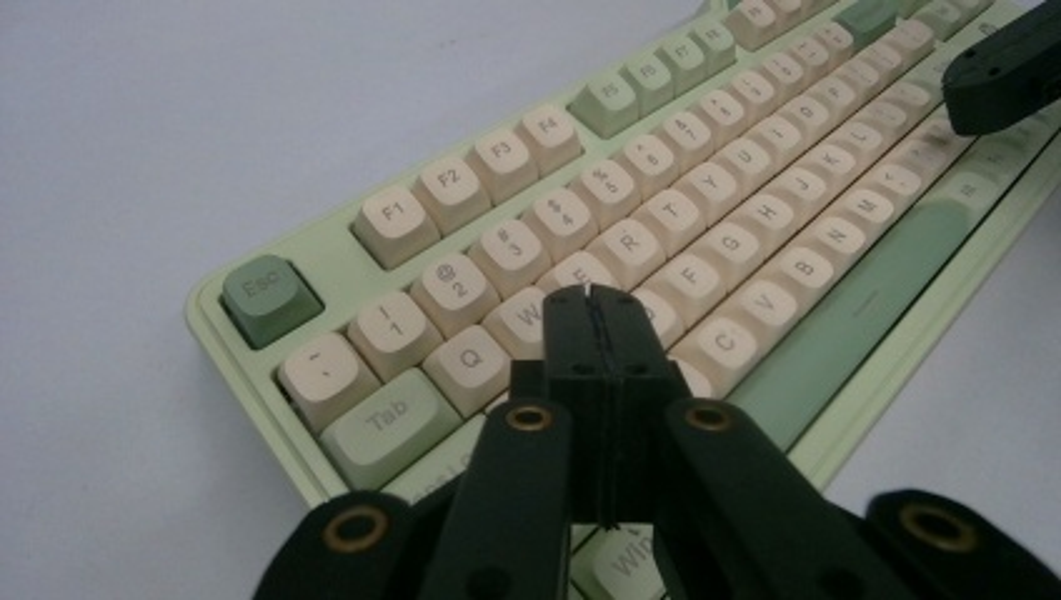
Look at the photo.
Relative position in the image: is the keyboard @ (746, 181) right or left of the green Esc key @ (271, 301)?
Right
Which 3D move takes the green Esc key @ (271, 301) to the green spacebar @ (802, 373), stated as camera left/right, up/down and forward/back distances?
Right 13.1 cm / down 1.9 cm / forward 0.8 cm
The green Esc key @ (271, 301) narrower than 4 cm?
Yes
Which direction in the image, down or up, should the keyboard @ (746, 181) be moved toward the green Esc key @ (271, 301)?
Down
